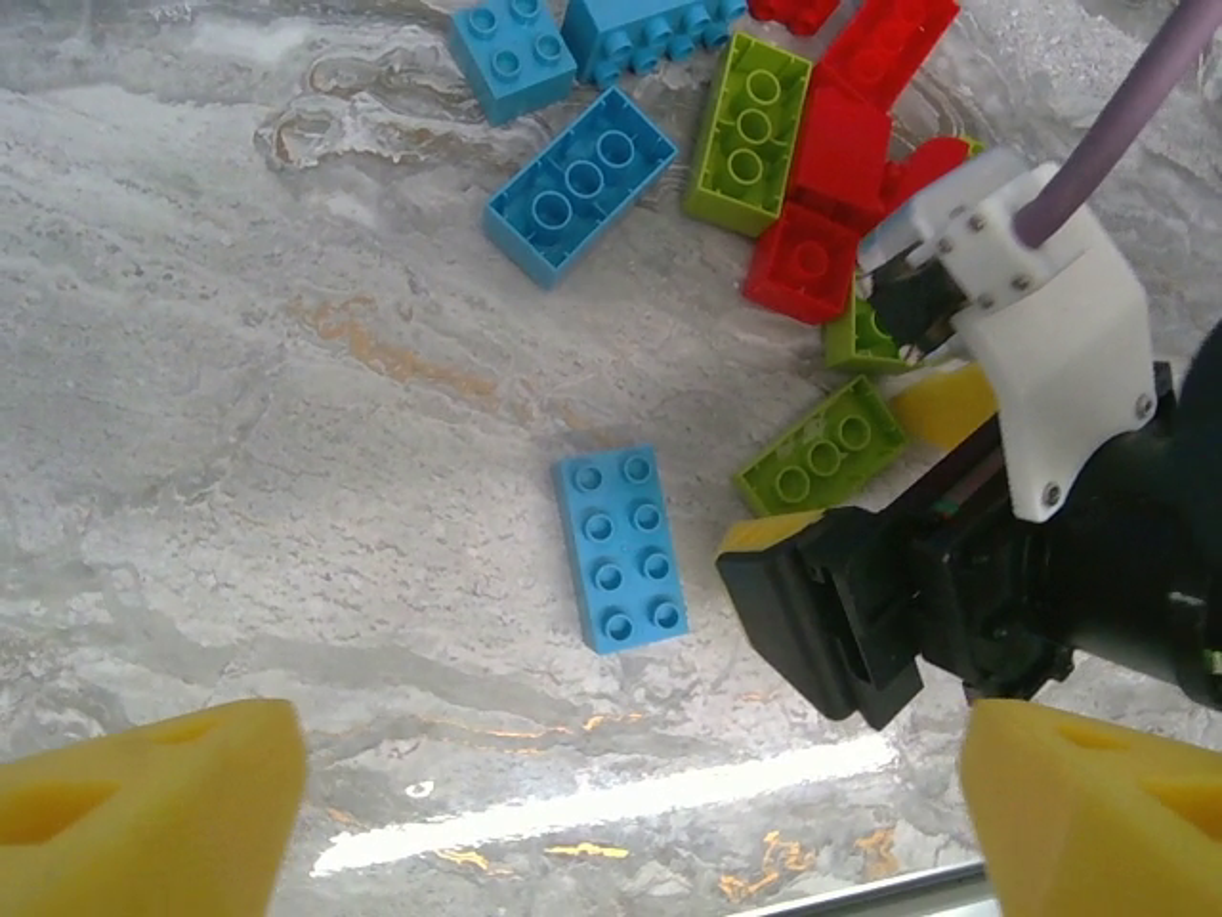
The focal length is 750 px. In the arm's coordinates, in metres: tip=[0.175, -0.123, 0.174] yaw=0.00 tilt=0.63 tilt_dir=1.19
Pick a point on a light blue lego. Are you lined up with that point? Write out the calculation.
Light blue lego: pixel (621, 549)
Spot straight below the gripper: (503, 626)
Error right in the image ~ 0.035 m
Error up in the image ~ 0.025 m
Image right, in the arm's axes = (cos(yaw), sin(yaw)) = (cos(0.00), sin(0.00)) = (1.000, 0.000)
Image up, in the arm's axes = (-sin(yaw), cos(yaw)) = (0.000, 1.000)
Move = error right * image right + error up * image up = 0.035 * (1.000, 0.000) + 0.025 * (0.000, 1.000) = (0.035, 0.025) m
Goal = tip + move = (0.175, -0.123) + (0.035, 0.025) = (0.210, -0.098) m
Length of the move = sqrt(0.035**2 + 0.025**2) = 0.043 m
Lined up (within 0.02 m)? 0.043 >= 0.02, so no
